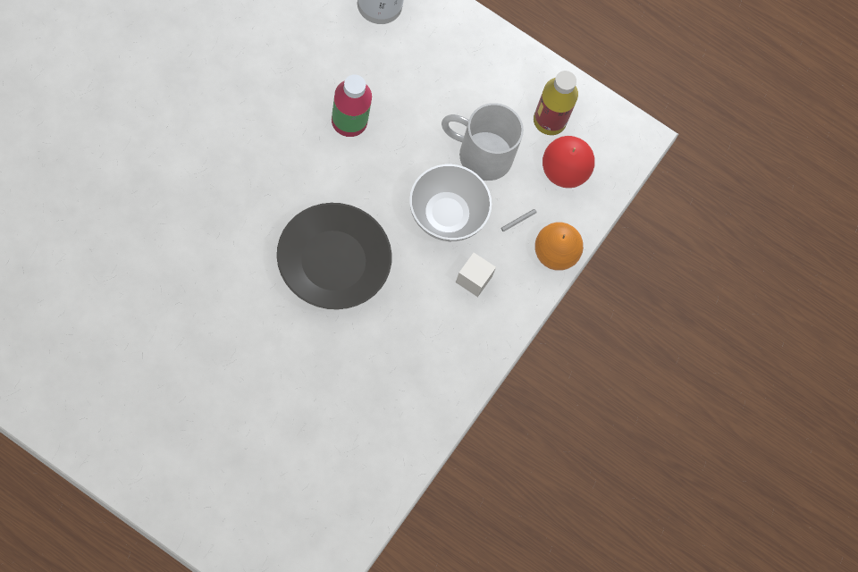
the bowl at (x=450, y=202) ↔ the bottle at (x=351, y=106) distance (metres):
0.20
Euclidean the block at (x=475, y=274)–the spot at (x=431, y=186) (metres):
0.16
distance between the spot at (x=831, y=247) and the spot at (x=363, y=228) (metres):
1.49
